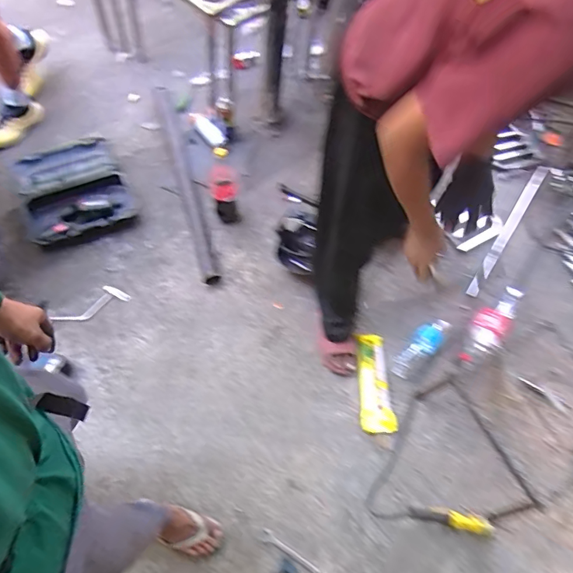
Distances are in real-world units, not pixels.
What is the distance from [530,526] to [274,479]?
74.6cm

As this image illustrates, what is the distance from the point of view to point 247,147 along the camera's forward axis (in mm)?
1982

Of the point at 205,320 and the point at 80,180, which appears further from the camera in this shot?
the point at 80,180

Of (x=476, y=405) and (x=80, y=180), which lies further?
(x=80, y=180)

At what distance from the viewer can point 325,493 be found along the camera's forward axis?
130.2 cm

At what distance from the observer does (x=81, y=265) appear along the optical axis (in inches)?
63.71

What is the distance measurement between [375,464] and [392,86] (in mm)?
1031

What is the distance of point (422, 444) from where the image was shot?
1.430 m

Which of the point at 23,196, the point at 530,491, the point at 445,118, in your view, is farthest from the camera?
the point at 23,196

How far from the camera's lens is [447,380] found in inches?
58.72

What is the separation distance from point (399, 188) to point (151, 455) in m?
1.041

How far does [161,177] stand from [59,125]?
1.748 ft

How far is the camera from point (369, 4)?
0.850 m

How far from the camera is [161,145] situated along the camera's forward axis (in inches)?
78.47

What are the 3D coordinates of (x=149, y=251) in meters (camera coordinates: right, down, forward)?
(-0.530, -0.136, 1.727)

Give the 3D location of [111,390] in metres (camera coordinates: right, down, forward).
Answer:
(-0.556, 0.329, 1.424)

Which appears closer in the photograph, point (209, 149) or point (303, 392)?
point (303, 392)

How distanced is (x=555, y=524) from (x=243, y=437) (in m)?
0.951

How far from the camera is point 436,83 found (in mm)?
645

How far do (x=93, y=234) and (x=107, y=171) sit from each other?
37.5cm

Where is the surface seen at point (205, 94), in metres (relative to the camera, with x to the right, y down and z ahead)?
(-0.369, -0.870, 2.032)

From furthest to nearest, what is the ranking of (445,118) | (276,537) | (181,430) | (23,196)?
(23,196)
(181,430)
(276,537)
(445,118)

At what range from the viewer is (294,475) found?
1340 mm
